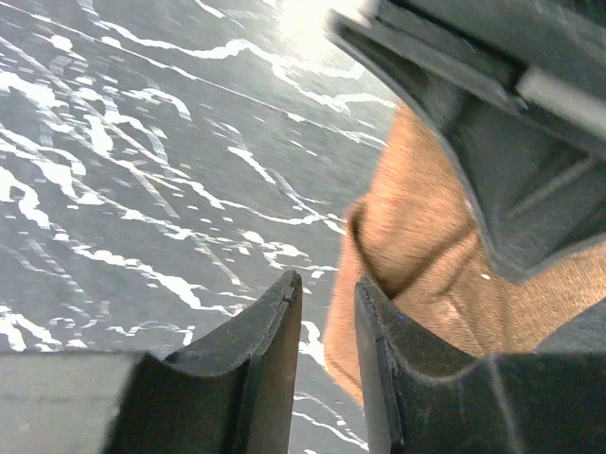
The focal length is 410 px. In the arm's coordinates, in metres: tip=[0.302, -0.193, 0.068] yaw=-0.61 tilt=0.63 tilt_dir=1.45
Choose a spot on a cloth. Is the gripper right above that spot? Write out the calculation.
Cloth: pixel (414, 246)
Spot straight below the gripper: (356, 241)
Offset right in the picture ≈ 0.025 m
Offset up in the picture ≈ 0.002 m
Picture right, in the arm's axes = (cos(yaw), sin(yaw)) = (cos(-0.61), sin(-0.61)) = (0.820, -0.573)
Picture up, in the arm's axes = (-sin(yaw), cos(yaw)) = (0.573, 0.820)
Move = offset right × picture right + offset up × picture up = 0.025 × (0.820, -0.573) + 0.002 × (0.573, 0.820) = (0.022, -0.013) m
New position = tip + move = (0.302, -0.193) + (0.022, -0.013) = (0.324, -0.206) m
Distance to move = √(0.022² + (-0.013)²) = 0.026 m
Lined up (within 0.02 m)? 0.026 ≥ 0.02, so no
